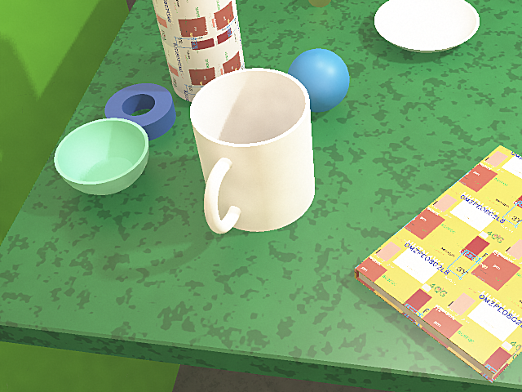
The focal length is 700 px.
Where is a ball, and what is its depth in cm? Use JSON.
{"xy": [321, 77], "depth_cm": 61.6}
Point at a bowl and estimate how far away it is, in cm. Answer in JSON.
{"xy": [426, 24], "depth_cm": 73.0}
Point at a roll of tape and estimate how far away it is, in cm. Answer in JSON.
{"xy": [143, 100], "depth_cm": 67.9}
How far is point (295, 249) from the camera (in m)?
0.550
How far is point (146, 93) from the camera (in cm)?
67.3
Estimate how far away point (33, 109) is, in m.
0.844
